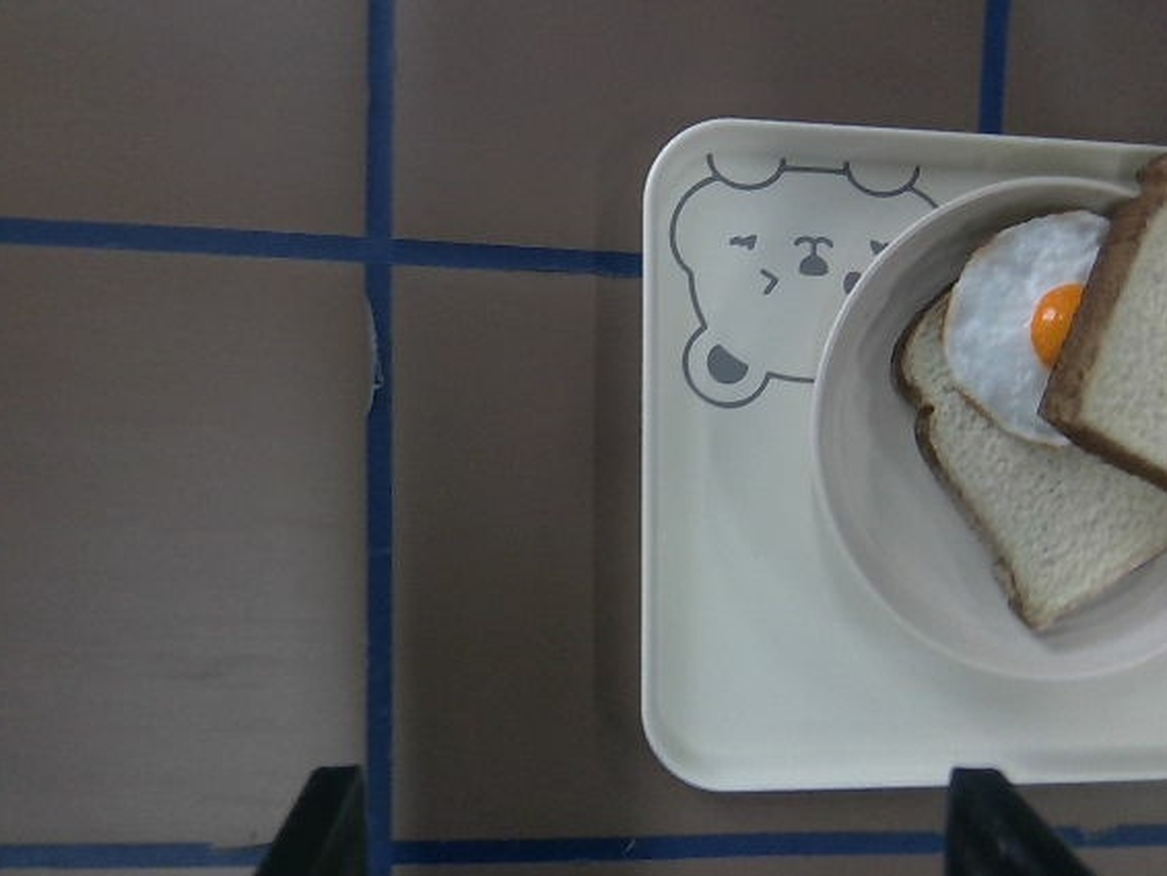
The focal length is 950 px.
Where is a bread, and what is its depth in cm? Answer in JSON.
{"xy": [1067, 522], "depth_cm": 36.8}
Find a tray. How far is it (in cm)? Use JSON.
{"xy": [782, 681], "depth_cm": 40.2}
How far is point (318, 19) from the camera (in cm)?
38.2
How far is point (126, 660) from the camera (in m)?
0.388
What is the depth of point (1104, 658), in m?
0.394
